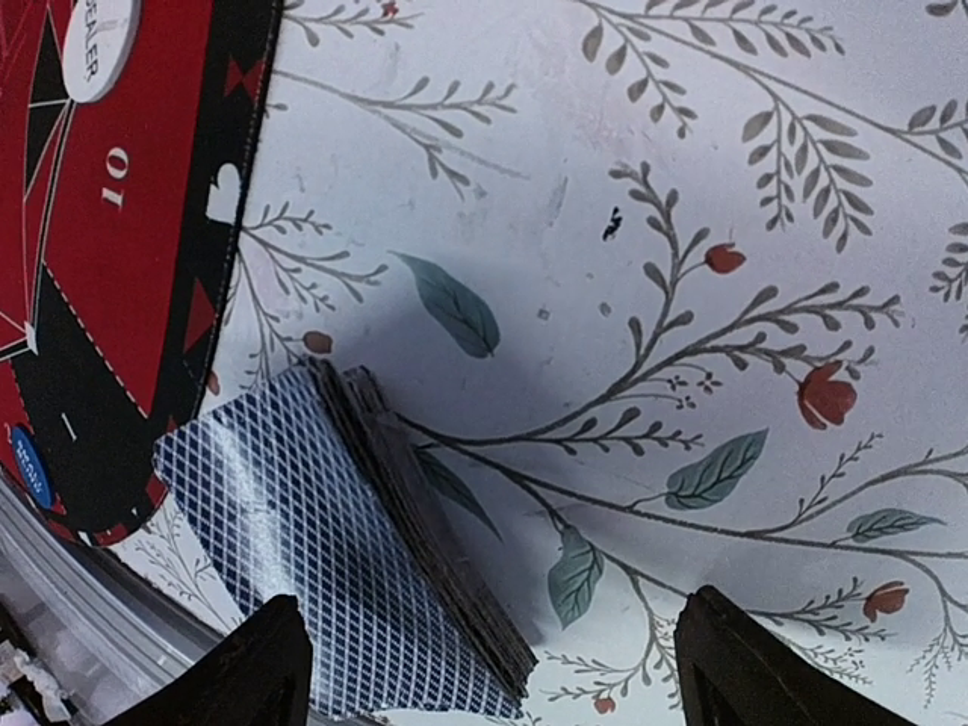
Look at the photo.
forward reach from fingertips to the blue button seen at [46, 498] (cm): 9
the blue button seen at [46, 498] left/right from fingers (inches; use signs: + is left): +9
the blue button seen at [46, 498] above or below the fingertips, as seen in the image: above
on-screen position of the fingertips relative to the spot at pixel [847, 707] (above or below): above
